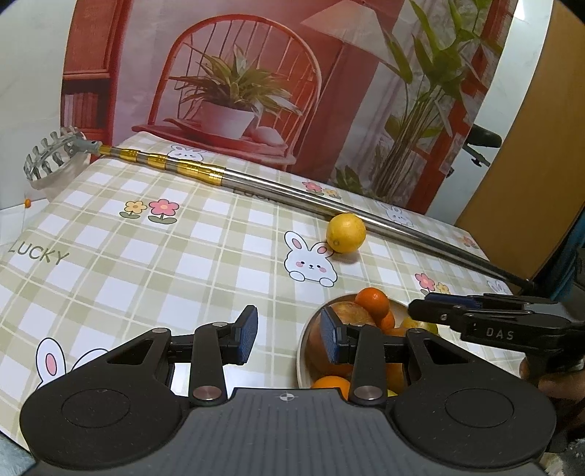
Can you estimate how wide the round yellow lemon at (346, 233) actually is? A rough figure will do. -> roughly 6 cm
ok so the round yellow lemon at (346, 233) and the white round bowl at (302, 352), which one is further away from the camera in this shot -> the round yellow lemon
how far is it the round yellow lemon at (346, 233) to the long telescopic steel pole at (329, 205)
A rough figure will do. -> roughly 10 cm
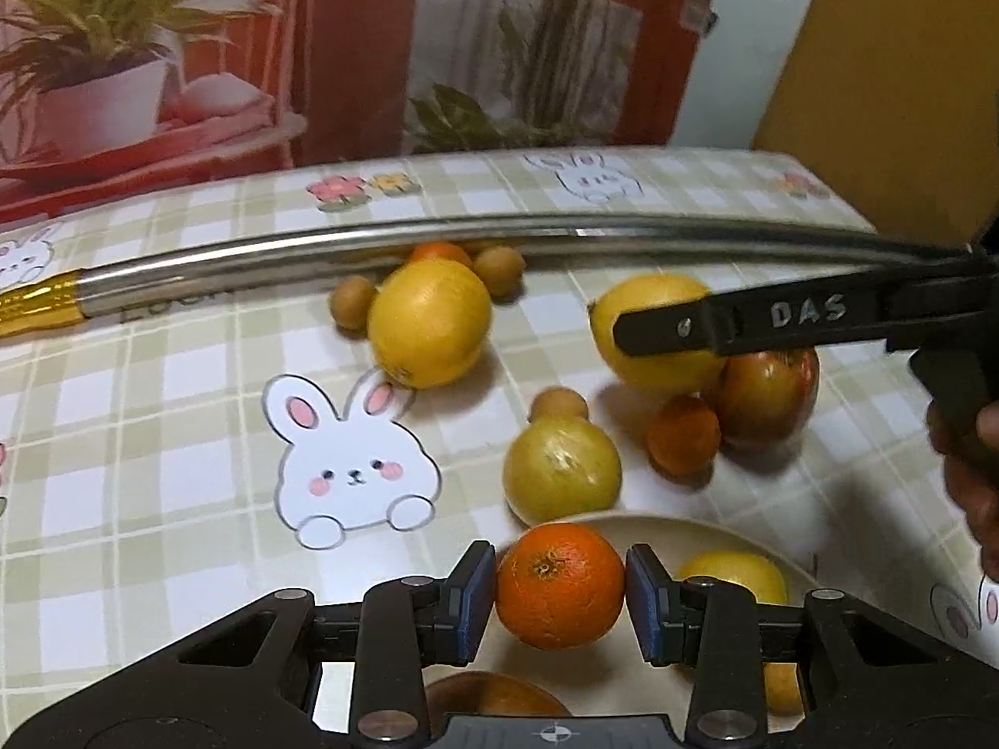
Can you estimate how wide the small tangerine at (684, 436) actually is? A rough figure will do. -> roughly 4 cm
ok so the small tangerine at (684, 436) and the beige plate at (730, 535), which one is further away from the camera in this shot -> the small tangerine
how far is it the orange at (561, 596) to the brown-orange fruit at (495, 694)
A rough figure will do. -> roughly 3 cm
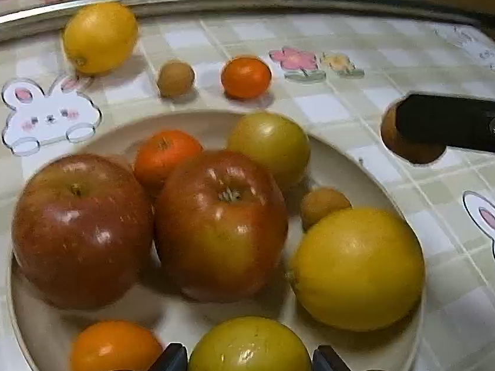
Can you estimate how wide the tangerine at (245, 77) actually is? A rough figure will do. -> roughly 4 cm
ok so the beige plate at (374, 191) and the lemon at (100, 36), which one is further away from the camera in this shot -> the lemon
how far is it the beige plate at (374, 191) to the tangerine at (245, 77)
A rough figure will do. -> roughly 13 cm
